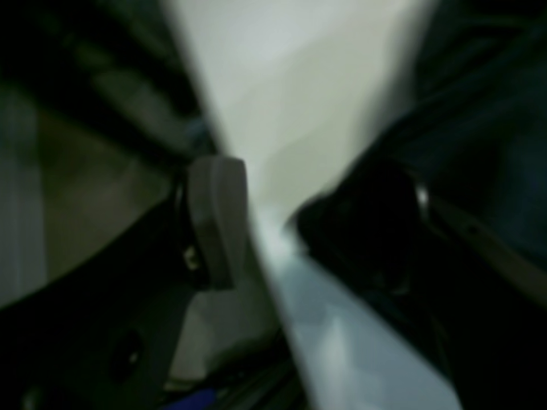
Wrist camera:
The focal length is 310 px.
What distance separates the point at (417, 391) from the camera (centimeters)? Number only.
13.4
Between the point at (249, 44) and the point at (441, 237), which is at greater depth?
point at (249, 44)
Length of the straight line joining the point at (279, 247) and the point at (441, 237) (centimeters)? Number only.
11.0
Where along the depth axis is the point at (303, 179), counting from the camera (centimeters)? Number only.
17.7
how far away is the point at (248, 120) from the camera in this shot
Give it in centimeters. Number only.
19.7
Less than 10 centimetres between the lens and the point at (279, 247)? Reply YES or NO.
NO
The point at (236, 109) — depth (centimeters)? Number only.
20.2
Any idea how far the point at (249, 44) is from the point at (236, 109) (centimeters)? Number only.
4.7
